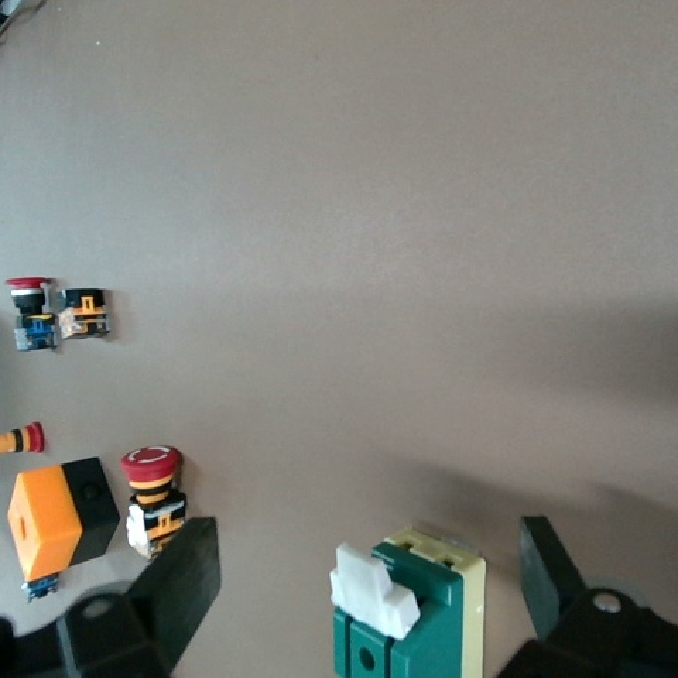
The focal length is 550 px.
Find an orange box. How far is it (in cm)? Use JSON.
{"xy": [55, 516], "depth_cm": 47.0}
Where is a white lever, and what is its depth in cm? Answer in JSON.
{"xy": [375, 591], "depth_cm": 19.6}
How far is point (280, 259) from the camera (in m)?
0.305
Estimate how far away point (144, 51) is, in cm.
39.9
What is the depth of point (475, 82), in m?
0.212
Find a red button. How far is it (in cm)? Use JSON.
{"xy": [156, 495], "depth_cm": 39.2}
